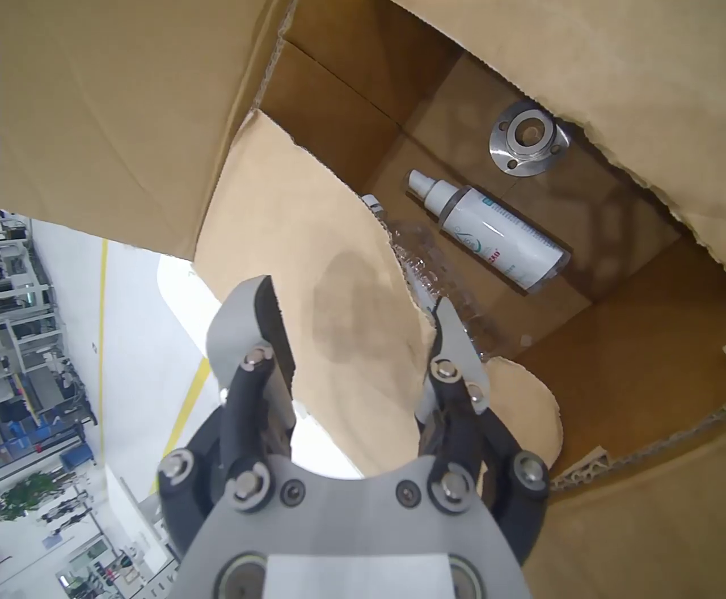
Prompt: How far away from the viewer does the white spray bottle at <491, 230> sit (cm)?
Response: 22.1 centimeters

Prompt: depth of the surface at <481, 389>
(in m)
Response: 0.085 meters

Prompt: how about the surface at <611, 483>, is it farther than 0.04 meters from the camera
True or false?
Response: True

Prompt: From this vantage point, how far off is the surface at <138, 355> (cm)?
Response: 230.1 centimeters

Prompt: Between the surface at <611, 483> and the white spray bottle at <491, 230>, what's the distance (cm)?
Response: 18.4 centimeters

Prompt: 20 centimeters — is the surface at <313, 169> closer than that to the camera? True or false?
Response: True

